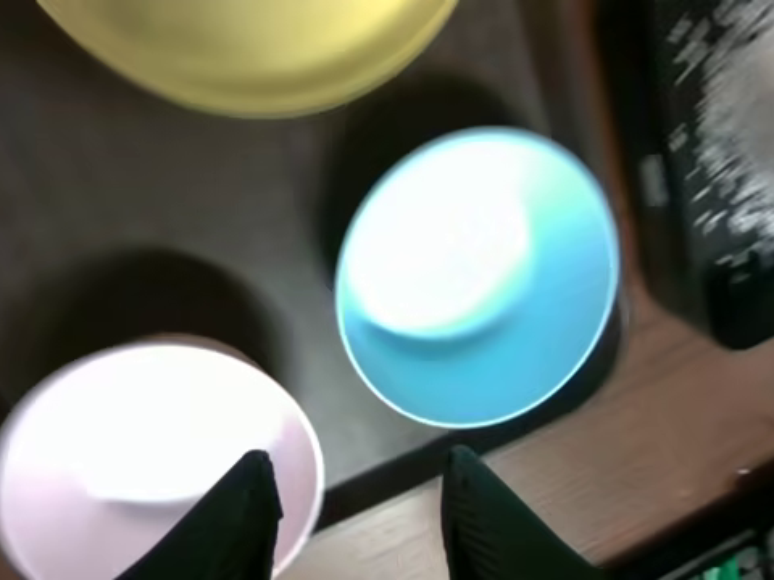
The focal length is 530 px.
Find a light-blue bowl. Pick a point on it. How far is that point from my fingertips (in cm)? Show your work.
Where the fingertips would meet: at (343, 476), depth ≈ 9.5 cm
Light-blue bowl: at (468, 348), depth ≈ 25.2 cm
Ahead = object depth − fingertip depth = 25.2 − 9.5 = 15.7 cm
Right of the fingertips ≈ 5.8 cm
Down from the fingertips ≈ -0.6 cm
Total distance = √(ahead² + right² + down²) = √(15.7² + 5.8² + (-0.6)²) = 16.7 cm
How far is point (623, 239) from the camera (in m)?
0.27
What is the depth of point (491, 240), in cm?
24.5
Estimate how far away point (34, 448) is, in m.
0.20
